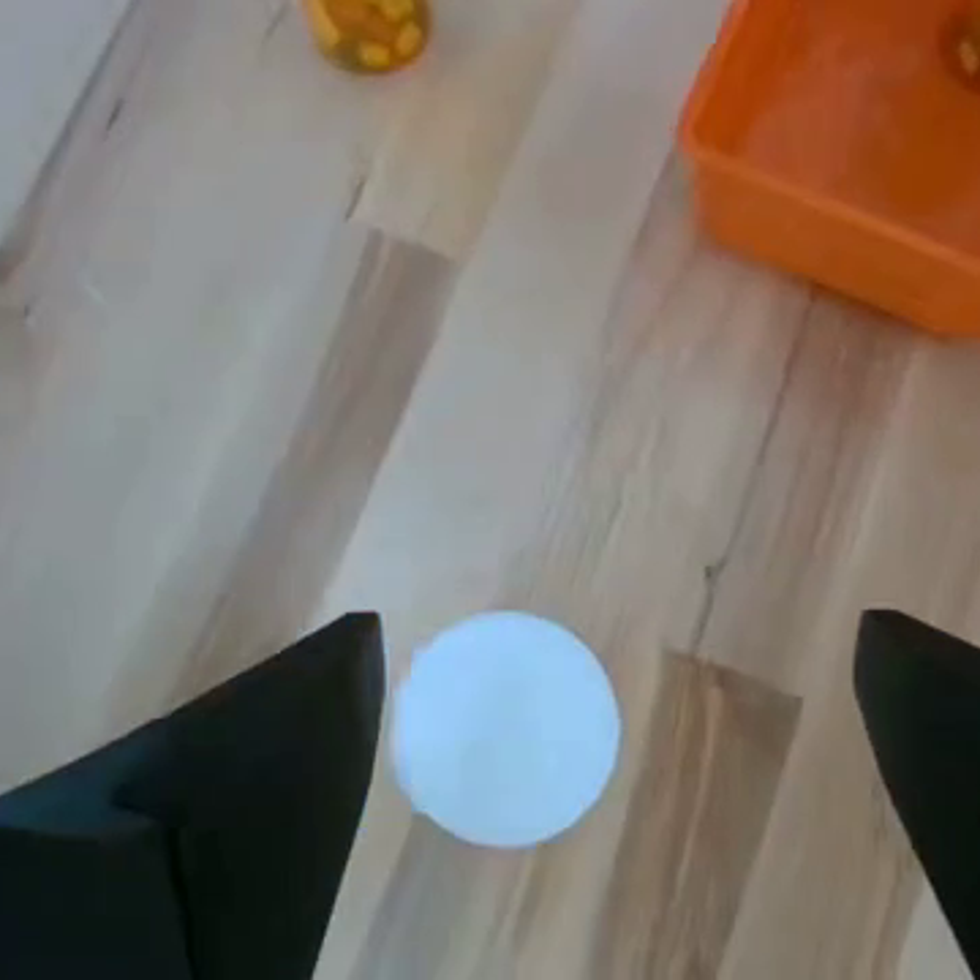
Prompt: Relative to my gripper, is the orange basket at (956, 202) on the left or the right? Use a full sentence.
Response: To reach the orange basket, the hand has to go right.

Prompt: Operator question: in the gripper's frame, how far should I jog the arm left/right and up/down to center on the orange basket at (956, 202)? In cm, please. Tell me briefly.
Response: It's 11.3 centimetres right and 4.9 centimetres up.

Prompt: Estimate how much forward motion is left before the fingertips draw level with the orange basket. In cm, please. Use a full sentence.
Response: For the fingertips to be even with the orange basket, the arm must advance 18.3 centimetres.

